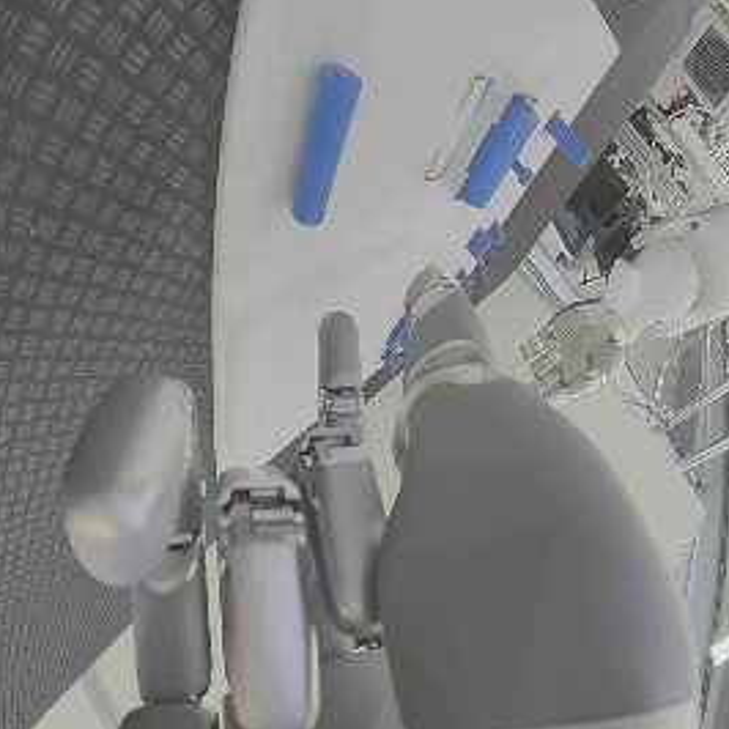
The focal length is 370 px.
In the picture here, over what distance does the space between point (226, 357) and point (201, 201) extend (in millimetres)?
86

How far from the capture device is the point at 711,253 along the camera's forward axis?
30.5 cm

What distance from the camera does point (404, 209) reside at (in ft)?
0.73

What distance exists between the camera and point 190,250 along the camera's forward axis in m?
0.14

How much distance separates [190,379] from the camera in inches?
7.26

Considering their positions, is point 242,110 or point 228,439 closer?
point 242,110

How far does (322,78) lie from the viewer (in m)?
0.11

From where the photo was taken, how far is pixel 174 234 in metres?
0.12

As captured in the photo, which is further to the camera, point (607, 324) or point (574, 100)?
point (607, 324)

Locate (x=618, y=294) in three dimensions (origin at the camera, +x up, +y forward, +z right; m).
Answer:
(0.070, 0.349, 0.279)

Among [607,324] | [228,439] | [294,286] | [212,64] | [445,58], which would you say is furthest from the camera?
[607,324]

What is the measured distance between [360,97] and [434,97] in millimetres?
49

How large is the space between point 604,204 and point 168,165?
1971mm

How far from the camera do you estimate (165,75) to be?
0.09 meters

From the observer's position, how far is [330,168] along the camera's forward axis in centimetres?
13.2

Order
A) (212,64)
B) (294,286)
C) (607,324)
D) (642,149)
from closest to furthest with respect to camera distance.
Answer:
(212,64), (294,286), (607,324), (642,149)

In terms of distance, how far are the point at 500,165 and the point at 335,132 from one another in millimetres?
127

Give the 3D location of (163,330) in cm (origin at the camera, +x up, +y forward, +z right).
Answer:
(1.4, 15.1, -8.8)

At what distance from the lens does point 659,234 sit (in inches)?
13.87

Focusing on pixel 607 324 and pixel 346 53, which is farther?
pixel 607 324

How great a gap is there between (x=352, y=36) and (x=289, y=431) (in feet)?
0.96

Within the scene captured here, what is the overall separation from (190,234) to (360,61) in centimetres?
8.0

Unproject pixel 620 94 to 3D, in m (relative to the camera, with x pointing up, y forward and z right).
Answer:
(0.312, 0.385, 0.335)
